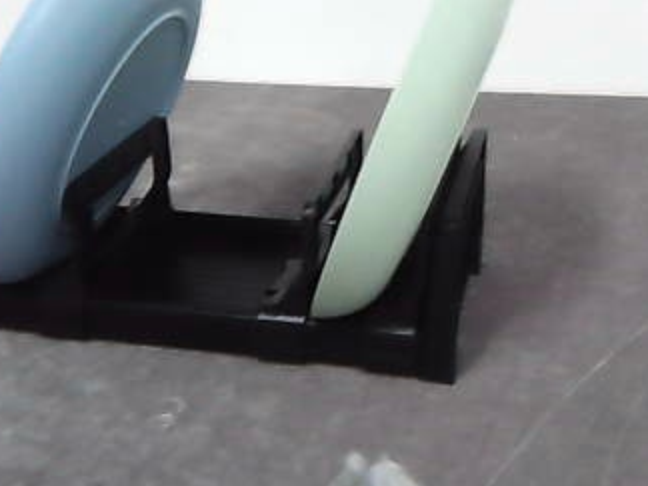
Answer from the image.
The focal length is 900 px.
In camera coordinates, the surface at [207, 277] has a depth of 0.484 m.
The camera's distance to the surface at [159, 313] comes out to 0.427 m.
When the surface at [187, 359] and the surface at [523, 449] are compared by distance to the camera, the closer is the surface at [523, 449].
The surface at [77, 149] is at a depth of 0.394 m.
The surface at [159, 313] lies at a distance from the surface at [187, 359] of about 0.025 m.
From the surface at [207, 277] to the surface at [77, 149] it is 0.116 m.
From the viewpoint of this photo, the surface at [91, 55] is 0.370 m away.
